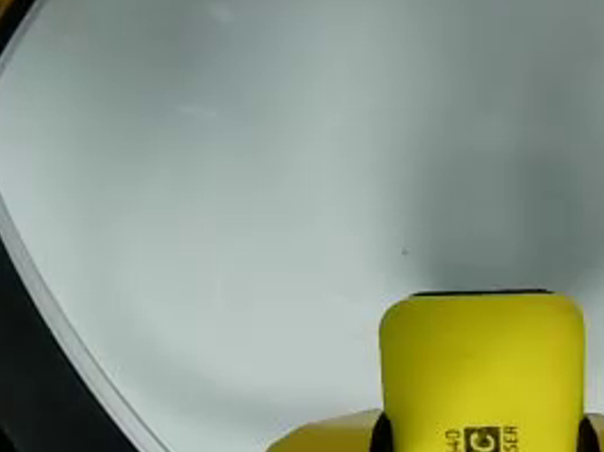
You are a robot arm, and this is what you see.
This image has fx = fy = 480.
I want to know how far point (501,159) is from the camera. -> Approximately 17.5 cm.
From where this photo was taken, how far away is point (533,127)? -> About 17.0 cm.
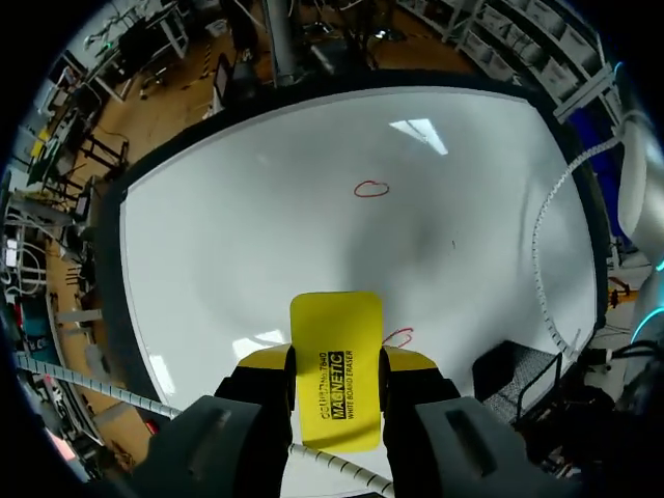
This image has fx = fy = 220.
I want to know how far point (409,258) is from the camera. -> Approximately 22.3 cm.
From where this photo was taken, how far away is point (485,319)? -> About 21.7 cm.
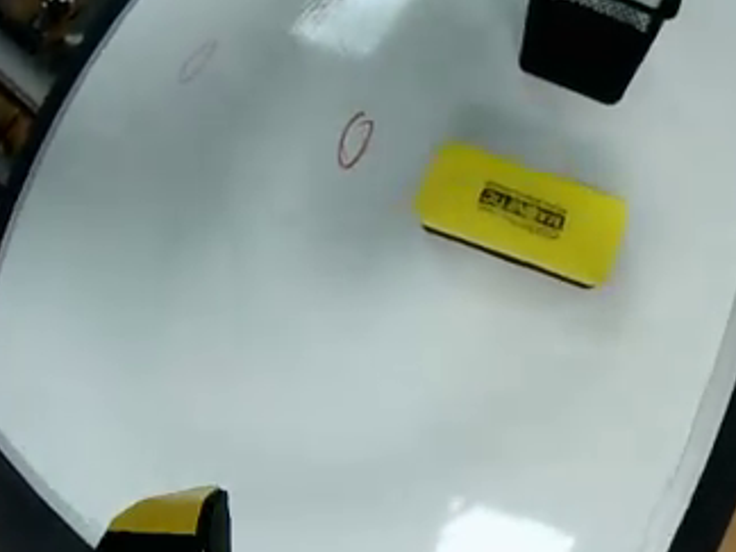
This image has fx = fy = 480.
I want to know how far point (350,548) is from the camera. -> Approximately 25.1 cm.
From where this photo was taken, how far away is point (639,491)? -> About 21.8 cm.
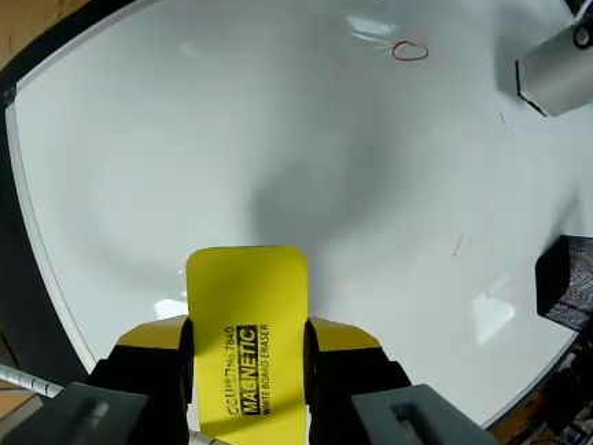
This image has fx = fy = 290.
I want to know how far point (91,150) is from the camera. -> Approximately 18.4 cm.
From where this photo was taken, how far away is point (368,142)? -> About 20.4 cm.
